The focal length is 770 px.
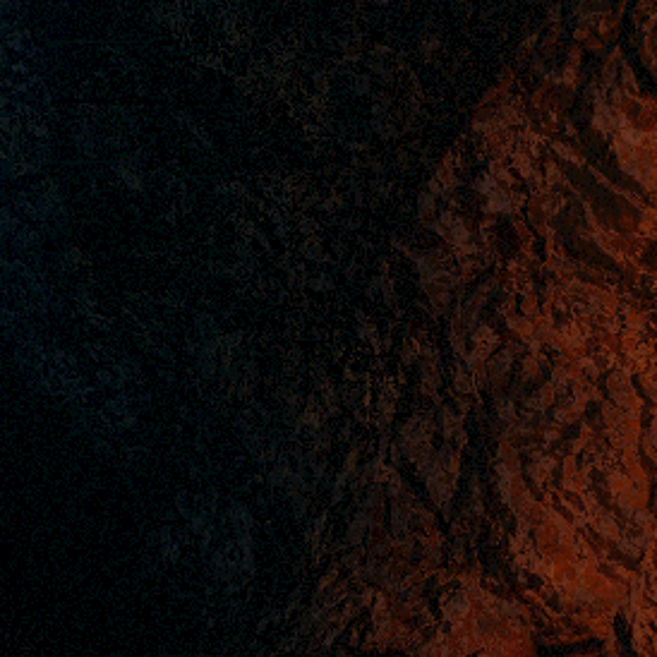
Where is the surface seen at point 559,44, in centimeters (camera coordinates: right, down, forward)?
(98, -120, 332)

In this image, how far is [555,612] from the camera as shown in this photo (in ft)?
9.36

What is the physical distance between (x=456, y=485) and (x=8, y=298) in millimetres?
3784

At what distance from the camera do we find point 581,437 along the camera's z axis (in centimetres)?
297

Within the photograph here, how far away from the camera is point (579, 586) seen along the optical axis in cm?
283

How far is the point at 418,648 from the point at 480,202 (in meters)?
1.90

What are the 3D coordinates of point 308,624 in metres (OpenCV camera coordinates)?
(-0.09, 1.28, 3.25)

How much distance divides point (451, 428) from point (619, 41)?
1714mm

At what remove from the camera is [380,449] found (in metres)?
3.53

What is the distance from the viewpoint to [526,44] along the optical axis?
3.43 m

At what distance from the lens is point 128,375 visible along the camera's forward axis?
15.7 ft

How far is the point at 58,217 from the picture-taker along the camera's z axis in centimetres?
532

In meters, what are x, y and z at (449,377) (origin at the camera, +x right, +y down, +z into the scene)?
(0.53, 0.23, 3.39)

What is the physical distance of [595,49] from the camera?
3207mm

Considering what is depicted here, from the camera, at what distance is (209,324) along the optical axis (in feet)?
14.7
